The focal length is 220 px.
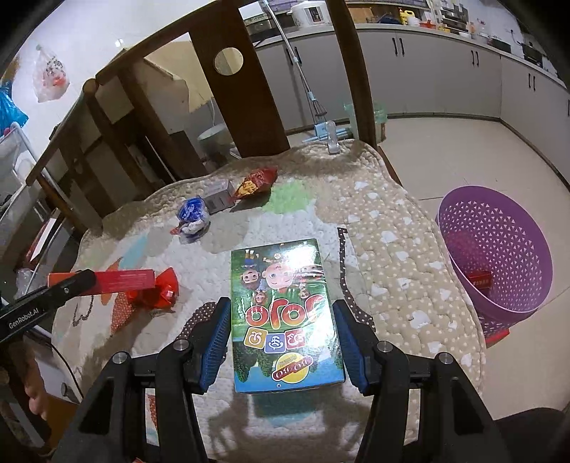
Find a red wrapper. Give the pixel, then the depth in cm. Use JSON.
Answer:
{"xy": [157, 290], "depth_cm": 24.4}

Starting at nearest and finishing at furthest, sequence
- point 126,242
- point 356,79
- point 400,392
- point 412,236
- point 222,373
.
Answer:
point 400,392, point 222,373, point 412,236, point 356,79, point 126,242

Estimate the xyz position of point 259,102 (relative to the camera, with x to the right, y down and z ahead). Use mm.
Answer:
(-34, -230, 294)

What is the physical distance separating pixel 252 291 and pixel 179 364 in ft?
0.197

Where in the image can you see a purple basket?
(499, 249)

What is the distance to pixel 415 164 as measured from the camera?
3.019 ft

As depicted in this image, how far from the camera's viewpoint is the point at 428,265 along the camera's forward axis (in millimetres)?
173

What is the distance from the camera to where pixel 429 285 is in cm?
16.2

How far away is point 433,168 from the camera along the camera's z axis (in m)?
0.866

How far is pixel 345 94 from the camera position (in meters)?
1.203

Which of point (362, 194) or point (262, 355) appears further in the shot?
point (362, 194)

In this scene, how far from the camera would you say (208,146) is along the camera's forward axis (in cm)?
128.1

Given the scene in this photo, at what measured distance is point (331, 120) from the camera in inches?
54.22

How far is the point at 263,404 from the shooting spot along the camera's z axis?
0.488ft

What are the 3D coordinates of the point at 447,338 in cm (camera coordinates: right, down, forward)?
(13.6, 7.6, 12.7)

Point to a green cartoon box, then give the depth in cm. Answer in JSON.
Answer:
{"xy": [281, 306], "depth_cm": 11.1}

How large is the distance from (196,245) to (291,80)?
4.597 ft

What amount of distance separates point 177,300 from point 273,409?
0.178m

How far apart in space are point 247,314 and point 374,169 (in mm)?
275

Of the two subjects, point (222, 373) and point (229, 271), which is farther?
point (229, 271)
